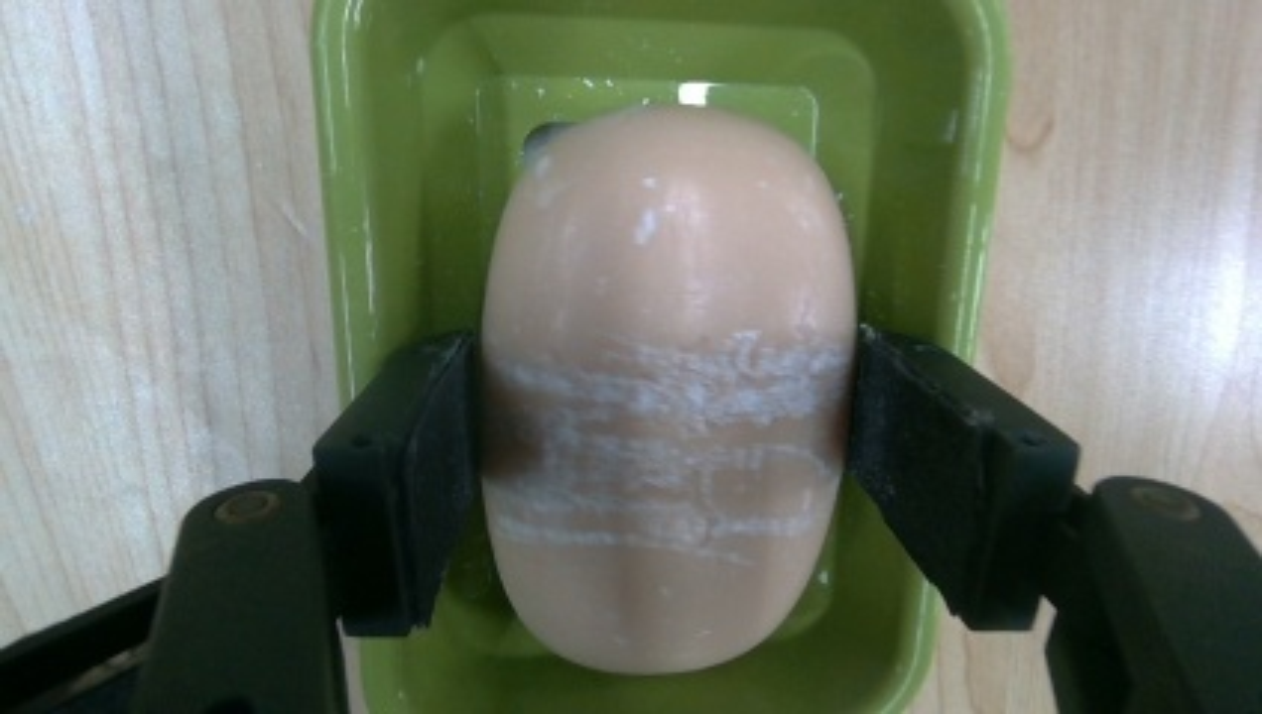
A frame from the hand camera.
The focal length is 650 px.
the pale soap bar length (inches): 2.9
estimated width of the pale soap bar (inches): 1.8
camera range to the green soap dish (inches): 3.3
